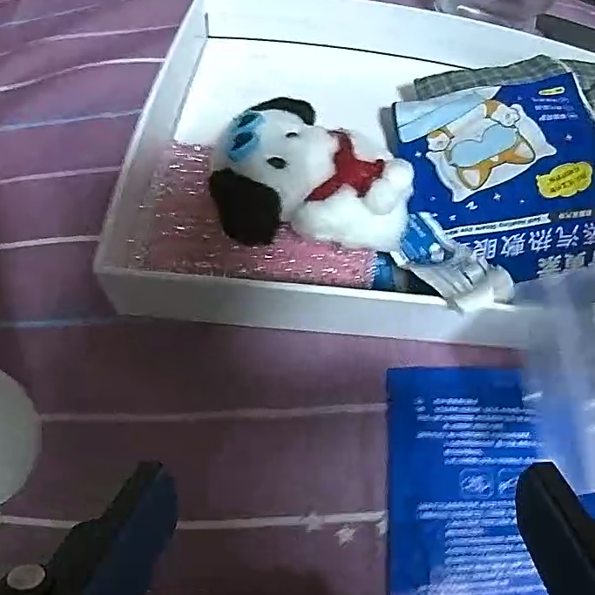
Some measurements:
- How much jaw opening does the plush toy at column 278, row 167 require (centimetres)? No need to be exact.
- 7 centimetres.
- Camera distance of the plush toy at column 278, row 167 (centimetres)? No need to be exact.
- 19 centimetres.
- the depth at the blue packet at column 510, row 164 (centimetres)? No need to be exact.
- 23 centimetres.
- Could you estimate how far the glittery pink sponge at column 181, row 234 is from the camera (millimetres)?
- 220 millimetres.
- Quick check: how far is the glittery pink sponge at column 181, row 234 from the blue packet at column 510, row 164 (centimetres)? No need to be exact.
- 15 centimetres.
